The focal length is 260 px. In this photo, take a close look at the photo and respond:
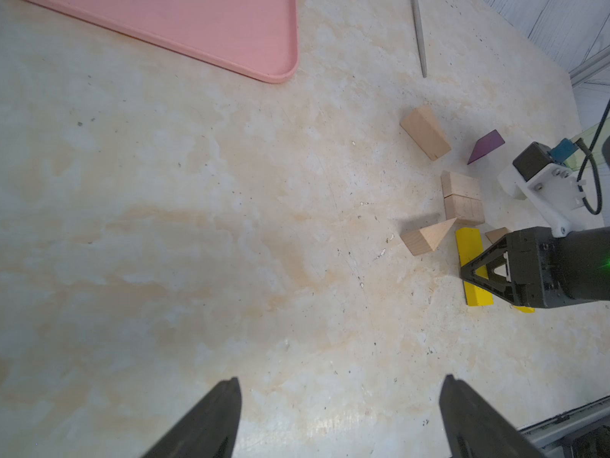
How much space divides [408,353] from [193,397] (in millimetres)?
188

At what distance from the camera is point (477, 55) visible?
0.426 m

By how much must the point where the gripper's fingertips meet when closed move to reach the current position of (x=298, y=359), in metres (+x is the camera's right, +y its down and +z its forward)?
(-0.014, 0.044, 0.109)

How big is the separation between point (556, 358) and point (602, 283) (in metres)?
0.243

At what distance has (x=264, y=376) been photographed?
7.51 inches

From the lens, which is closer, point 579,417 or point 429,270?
point 429,270

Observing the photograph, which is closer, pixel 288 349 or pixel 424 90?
pixel 288 349

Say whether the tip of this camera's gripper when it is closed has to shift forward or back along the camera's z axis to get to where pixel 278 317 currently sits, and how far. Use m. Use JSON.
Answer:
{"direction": "forward", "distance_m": 0.111}

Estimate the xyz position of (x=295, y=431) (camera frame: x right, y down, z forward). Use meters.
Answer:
(-0.007, 0.142, 0.190)

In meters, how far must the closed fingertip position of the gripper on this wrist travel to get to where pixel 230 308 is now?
0.118

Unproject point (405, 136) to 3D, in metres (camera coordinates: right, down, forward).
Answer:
(0.125, -0.106, 0.307)

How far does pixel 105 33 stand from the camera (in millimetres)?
203

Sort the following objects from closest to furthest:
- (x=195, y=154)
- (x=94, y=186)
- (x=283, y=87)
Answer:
(x=94, y=186), (x=195, y=154), (x=283, y=87)

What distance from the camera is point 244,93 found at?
0.235 metres

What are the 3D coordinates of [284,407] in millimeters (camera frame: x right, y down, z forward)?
(-15, 126, 191)

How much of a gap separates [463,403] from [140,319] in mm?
182

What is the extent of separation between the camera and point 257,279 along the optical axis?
20.4 cm

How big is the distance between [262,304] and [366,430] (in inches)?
5.33

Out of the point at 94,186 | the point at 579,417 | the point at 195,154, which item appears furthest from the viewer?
the point at 579,417

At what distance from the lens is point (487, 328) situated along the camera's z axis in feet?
0.959

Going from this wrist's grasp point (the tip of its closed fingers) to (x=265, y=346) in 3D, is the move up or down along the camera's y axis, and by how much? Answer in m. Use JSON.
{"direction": "down", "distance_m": 0.031}

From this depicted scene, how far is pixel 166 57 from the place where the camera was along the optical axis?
0.216 metres

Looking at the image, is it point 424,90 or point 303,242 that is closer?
point 303,242

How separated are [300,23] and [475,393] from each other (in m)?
0.330

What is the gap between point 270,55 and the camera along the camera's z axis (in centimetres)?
25.2

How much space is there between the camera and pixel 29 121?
0.176 m

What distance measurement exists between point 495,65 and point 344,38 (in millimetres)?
345
